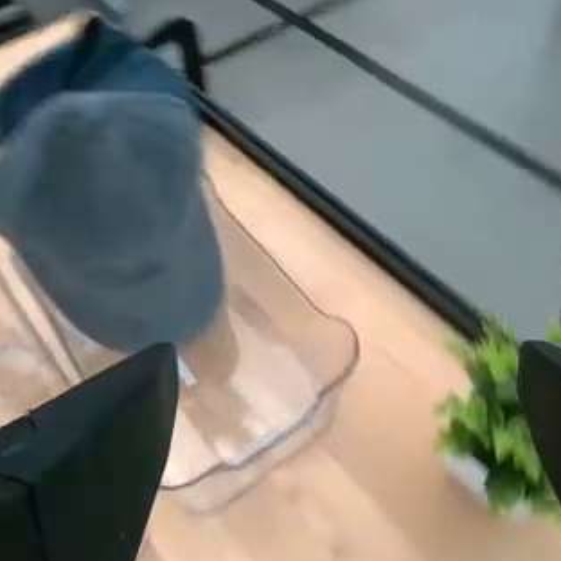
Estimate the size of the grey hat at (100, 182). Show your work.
True size ≈ 20.2 cm
Edges: (32, 111), (218, 306)
Apparent size = √((218 − 32)² + (306 − 111)²) = 269 px
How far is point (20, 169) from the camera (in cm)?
37.4
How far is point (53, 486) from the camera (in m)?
0.06
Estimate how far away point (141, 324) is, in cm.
43.7
